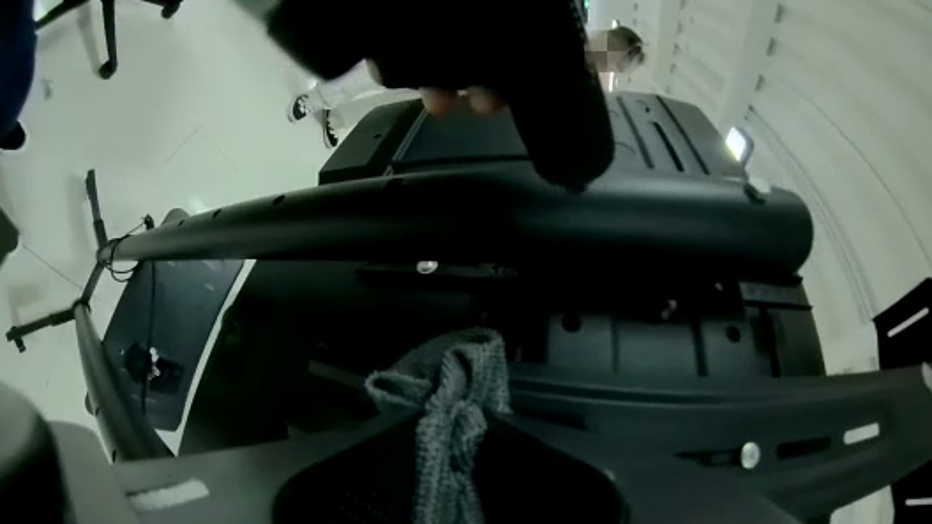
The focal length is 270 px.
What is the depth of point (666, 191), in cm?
9.8
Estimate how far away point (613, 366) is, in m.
0.108
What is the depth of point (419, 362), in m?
0.111
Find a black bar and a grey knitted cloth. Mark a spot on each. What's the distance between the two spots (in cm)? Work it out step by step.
Black bar: pixel (498, 212), depth: about 11.1 cm
Grey knitted cloth: pixel (454, 376), depth: about 10.2 cm
Gap in the image plane: about 6.9 cm
Depth gap = 11.1 - 10.2 = 0.9 cm
Distance = sqrt(gap in the image plane^2 + depth gap^2) = sqrt(6.9^2 + 0.9^2) = 7.0 cm
